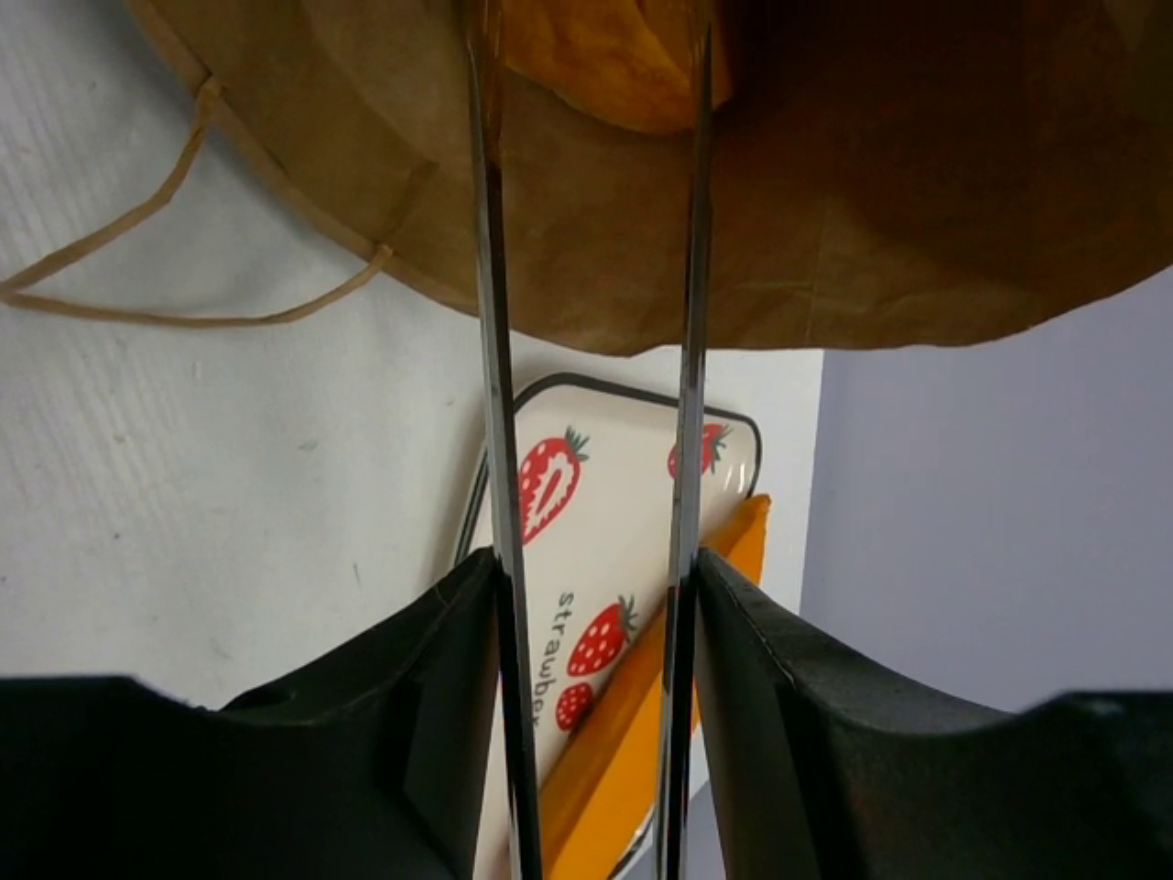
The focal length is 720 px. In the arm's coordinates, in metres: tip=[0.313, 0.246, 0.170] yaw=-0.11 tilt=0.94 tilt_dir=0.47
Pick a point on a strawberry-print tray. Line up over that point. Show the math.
Strawberry-print tray: at (596, 440)
Going straight down, the gripper lands at: (246, 379)
Gap right in the picture ≈ 0.173 m
Gap up in the picture ≈ -0.076 m
Picture right, in the arm's axes = (cos(yaw), sin(yaw)) = (cos(-0.11), sin(-0.11)) = (0.994, -0.110)
Picture up, in the arm's axes = (-sin(yaw), cos(yaw)) = (0.110, 0.994)
Move = gap right · picture right + gap up · picture up = 0.173 · (0.994, -0.110) + (-0.076) · (0.110, 0.994) = (0.164, -0.095) m
New position = tip + move = (0.313, 0.246) + (0.164, -0.095) = (0.477, 0.151) m
Length of the move = √(0.164² + (-0.095)²) = 0.190 m
Already lined up (within 0.02 m)? 0.190 ≥ 0.02, so no
